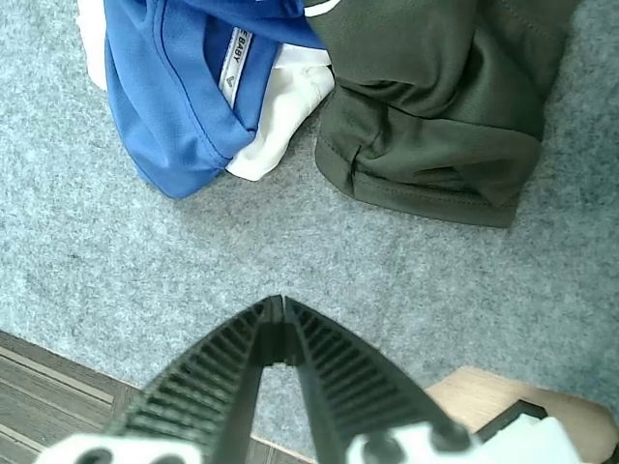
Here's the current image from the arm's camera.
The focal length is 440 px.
[INFO] depth reading for the white shirt at (276, 127): 236 millimetres
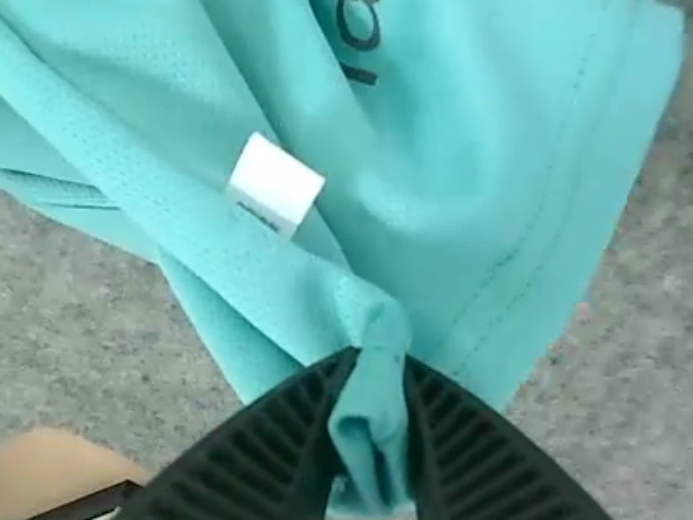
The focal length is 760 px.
[INFO] depth reading for the teal shirt at (428, 132): 153 millimetres
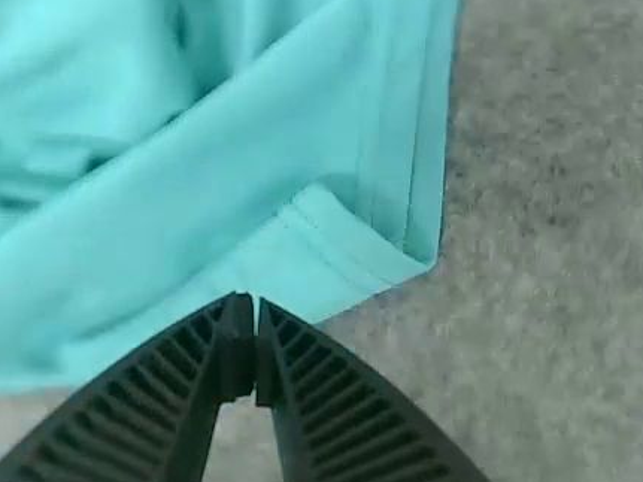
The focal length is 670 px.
[INFO] depth reading for the teal shirt at (106, 145): 201 millimetres
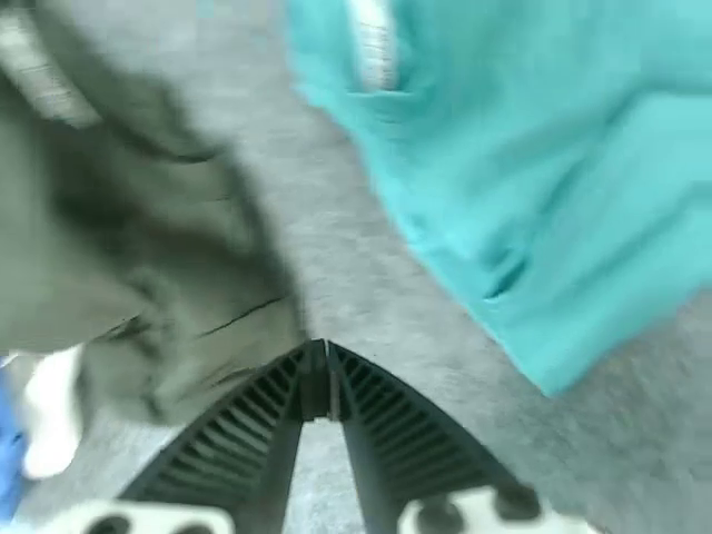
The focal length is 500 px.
[INFO] depth reading for the dark shirt at (101, 233): 190 millimetres
